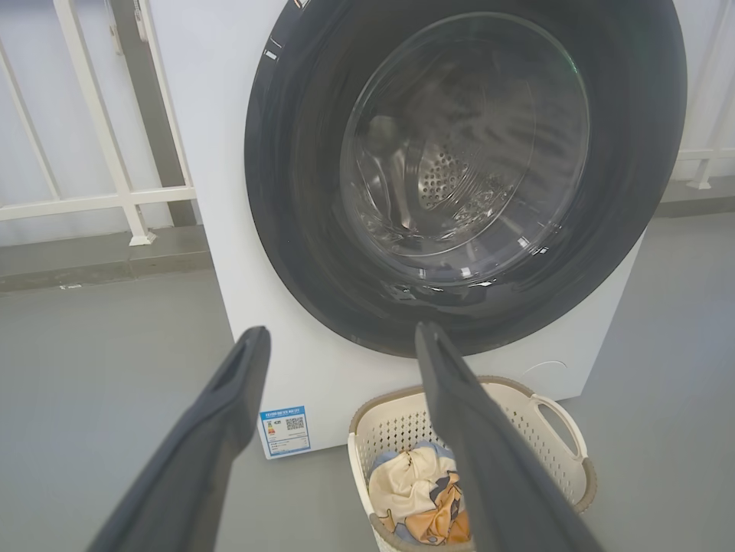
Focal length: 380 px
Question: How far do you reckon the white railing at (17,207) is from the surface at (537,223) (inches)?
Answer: 51.2 in

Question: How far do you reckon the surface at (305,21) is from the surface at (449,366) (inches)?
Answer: 12.6 in

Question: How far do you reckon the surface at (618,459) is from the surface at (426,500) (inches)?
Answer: 14.0 in

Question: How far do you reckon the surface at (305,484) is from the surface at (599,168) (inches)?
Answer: 23.2 in

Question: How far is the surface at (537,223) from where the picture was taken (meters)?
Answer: 0.504 m

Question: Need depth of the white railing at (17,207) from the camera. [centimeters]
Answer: 98.7 cm

